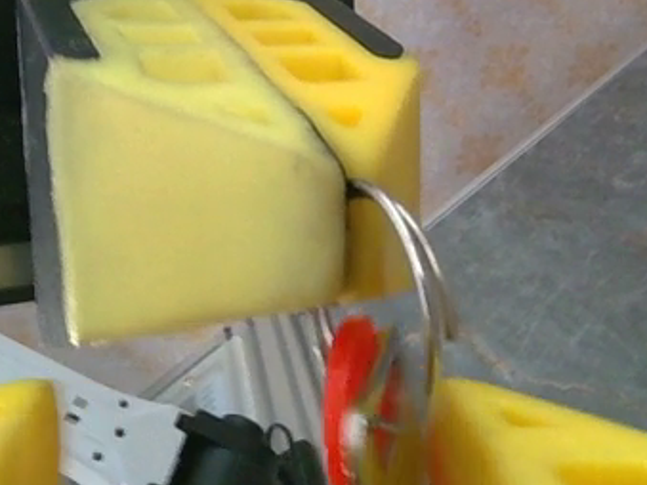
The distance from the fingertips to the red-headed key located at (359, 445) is 2.4 centimetres.
